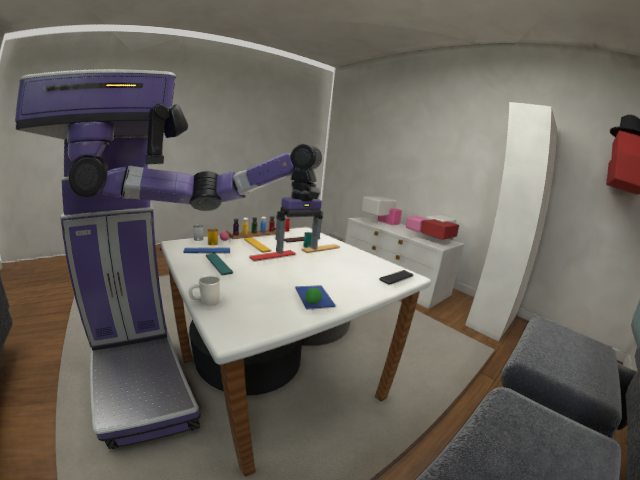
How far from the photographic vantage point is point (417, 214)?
10.833 feet

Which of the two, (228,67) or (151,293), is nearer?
(151,293)

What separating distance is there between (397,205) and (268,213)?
205.0cm

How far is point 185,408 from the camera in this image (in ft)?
3.153

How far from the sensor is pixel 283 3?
209.5 cm

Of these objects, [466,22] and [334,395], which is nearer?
[334,395]

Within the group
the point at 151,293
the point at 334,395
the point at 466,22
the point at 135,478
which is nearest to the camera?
the point at 135,478

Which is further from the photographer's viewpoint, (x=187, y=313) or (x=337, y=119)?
(x=337, y=119)

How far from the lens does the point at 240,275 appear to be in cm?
101.1

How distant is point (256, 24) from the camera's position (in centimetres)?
258.0

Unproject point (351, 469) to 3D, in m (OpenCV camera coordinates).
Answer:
(0.137, 0.999, 0.917)

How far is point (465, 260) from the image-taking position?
284.2 cm

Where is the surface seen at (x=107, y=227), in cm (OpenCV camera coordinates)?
(-101.6, -6.0, 105.9)

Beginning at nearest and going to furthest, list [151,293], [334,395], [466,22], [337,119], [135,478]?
1. [135,478]
2. [151,293]
3. [334,395]
4. [466,22]
5. [337,119]

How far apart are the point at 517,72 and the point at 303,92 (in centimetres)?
322.9

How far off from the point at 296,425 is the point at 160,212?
3.254m

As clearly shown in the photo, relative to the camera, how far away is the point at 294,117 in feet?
13.735

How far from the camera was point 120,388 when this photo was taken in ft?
3.103

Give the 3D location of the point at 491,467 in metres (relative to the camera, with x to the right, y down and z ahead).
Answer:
(0.392, 0.520, 0.396)

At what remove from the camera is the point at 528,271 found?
1.982 metres

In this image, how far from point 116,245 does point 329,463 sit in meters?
1.417

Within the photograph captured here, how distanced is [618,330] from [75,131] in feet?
12.422

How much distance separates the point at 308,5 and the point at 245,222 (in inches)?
94.61
